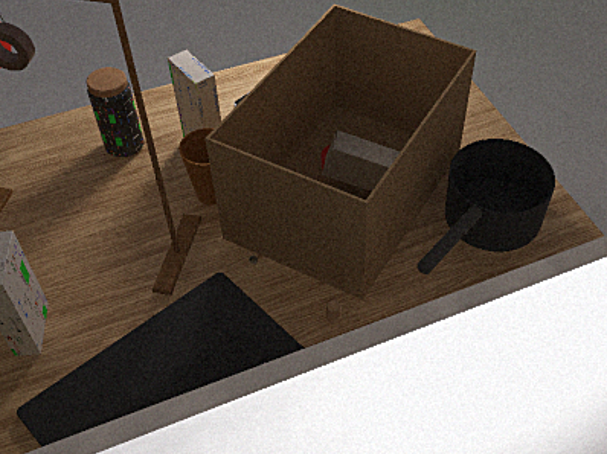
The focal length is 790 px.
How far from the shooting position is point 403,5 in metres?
2.86

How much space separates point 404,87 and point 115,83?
1.607 feet

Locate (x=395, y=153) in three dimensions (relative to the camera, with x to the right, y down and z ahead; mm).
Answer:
(155, -124, 1326)

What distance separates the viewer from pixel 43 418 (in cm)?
109.2

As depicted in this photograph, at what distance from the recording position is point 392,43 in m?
1.34

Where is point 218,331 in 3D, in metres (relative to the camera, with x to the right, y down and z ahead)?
(-0.125, 0.155, 1.175)

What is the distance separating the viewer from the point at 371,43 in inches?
53.66

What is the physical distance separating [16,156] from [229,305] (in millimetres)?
528

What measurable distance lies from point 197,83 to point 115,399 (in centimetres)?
51.2

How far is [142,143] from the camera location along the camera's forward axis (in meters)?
1.45

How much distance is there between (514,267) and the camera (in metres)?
1.25

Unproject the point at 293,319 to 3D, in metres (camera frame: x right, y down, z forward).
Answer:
(-0.015, 0.140, 1.199)

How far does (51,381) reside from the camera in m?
1.14

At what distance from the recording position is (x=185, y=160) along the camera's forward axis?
1.28 m

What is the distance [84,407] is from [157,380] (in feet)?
0.34

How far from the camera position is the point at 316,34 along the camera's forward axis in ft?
4.35
